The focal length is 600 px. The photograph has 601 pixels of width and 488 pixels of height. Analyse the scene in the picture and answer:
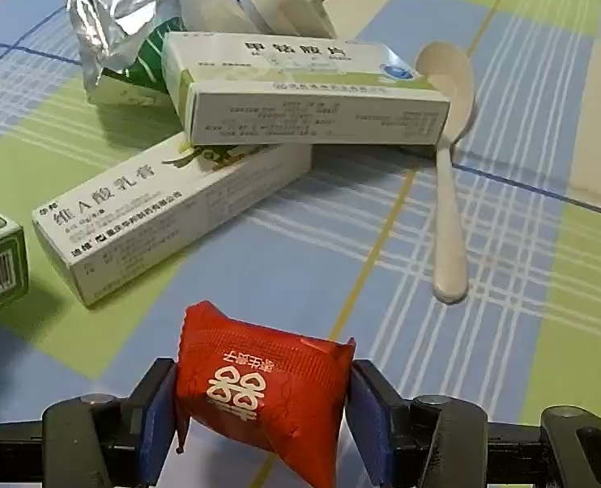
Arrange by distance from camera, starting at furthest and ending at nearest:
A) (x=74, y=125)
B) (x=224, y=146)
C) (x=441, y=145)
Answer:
(x=74, y=125) > (x=441, y=145) > (x=224, y=146)

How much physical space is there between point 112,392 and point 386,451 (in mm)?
142

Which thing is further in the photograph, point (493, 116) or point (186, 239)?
point (493, 116)

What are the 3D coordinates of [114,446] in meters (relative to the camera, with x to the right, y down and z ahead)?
(-0.030, 0.033, 0.091)

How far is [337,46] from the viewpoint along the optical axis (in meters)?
0.30

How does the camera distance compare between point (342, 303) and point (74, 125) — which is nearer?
point (342, 303)

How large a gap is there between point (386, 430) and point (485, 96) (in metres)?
0.27

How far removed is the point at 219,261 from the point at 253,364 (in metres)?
0.13

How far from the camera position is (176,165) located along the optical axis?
0.837 feet

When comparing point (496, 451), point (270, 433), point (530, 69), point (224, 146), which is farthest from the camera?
point (530, 69)

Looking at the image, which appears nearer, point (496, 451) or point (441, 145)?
point (496, 451)

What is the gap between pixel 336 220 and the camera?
268 mm

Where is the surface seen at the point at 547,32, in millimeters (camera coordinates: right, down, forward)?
(172, -144, 378)

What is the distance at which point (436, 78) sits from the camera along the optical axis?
0.31m

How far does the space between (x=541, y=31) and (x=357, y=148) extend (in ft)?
0.61

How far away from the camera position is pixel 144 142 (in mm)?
307

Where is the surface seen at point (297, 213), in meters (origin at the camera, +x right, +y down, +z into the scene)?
(-0.001, -0.014, 0.271)

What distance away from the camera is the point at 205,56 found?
0.26 m

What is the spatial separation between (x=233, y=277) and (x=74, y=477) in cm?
17.8

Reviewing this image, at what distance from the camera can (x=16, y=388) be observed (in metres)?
0.21

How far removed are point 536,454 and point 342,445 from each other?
0.12m

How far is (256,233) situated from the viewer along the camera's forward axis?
26.3 centimetres

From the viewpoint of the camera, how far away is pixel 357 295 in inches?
9.49
